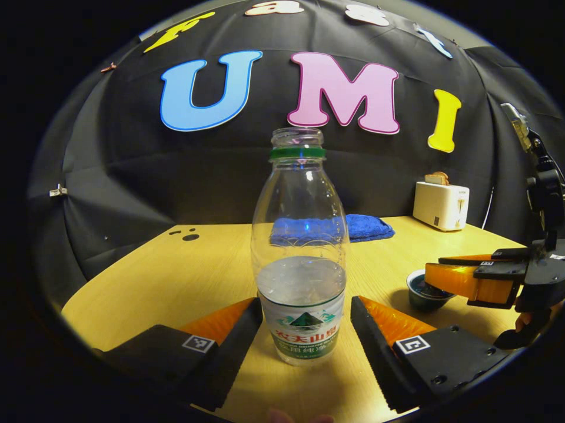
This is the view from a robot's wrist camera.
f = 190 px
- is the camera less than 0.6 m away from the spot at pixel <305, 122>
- Yes
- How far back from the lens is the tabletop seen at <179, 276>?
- 0.314 m
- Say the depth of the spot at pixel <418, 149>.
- 0.474 m
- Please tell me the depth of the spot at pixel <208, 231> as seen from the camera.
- 0.552 m
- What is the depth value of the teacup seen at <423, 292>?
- 0.168 m
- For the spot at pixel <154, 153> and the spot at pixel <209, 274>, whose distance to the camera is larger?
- The spot at pixel <154, 153>
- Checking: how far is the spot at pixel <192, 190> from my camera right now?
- 0.544 m
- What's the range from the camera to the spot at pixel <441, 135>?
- 0.444 m
